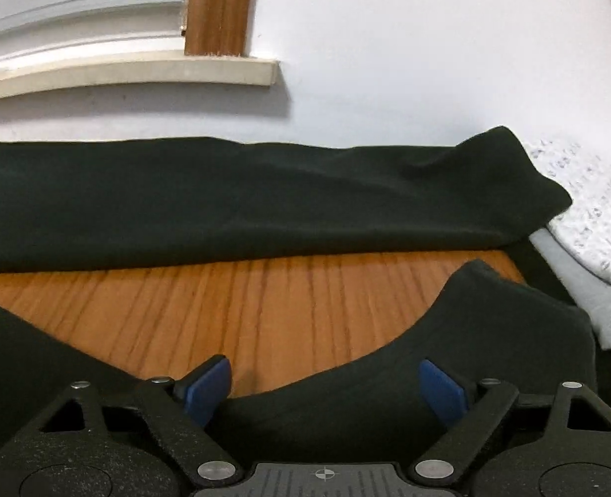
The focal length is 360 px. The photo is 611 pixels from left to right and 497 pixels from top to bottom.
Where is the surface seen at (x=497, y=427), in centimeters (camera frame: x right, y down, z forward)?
(4.0, 3.8, 6.4)

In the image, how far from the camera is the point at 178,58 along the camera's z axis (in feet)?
1.28

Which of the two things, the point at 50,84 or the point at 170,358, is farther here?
the point at 50,84

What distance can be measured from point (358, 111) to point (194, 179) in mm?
231

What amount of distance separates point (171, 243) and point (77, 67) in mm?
327

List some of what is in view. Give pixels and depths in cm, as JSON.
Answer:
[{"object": "orange-brown wooden table", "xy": [269, 305], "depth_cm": 23.0}, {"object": "long garment", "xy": [219, 201], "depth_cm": 30.7}]

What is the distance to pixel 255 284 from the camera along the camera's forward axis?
0.24m

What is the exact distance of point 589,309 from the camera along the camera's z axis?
23.4cm

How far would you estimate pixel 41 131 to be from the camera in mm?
443

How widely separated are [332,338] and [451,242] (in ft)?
0.55

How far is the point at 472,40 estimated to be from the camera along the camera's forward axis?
38.5 centimetres

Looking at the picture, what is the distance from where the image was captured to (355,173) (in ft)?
1.32

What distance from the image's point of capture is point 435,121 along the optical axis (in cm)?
45.0

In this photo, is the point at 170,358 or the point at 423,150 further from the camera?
the point at 423,150

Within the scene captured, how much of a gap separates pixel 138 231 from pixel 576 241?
39.4 centimetres

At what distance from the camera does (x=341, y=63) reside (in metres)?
0.41

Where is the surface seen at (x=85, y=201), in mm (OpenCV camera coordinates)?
(-192, -44, 282)

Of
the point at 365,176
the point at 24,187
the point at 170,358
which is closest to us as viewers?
the point at 170,358
